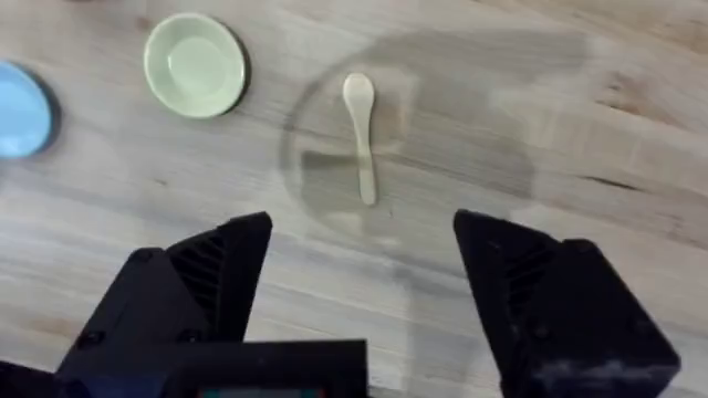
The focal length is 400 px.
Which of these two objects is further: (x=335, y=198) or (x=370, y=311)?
(x=370, y=311)

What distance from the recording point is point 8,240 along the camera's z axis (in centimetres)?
37.5

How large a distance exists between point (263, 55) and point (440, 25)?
14.1 cm

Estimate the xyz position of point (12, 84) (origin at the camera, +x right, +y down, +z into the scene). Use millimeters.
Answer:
(-282, -89, 330)

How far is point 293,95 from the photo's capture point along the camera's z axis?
33.1 centimetres

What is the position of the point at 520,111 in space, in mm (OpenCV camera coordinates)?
(132, -67, 331)

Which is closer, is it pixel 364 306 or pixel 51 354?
pixel 364 306

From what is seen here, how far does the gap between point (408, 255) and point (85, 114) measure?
11.94 inches

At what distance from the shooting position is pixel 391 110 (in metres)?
0.33

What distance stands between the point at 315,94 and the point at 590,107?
0.22 metres

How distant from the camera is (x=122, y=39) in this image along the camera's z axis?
0.32 meters

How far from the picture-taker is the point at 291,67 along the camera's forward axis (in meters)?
0.33

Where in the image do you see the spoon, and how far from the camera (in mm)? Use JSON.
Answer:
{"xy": [360, 135], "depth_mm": 337}

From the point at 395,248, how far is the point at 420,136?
10.4 centimetres

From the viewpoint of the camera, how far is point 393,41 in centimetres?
31.8

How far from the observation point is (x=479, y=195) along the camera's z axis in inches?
13.85

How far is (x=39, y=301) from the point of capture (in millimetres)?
393

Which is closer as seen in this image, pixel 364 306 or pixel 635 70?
pixel 635 70
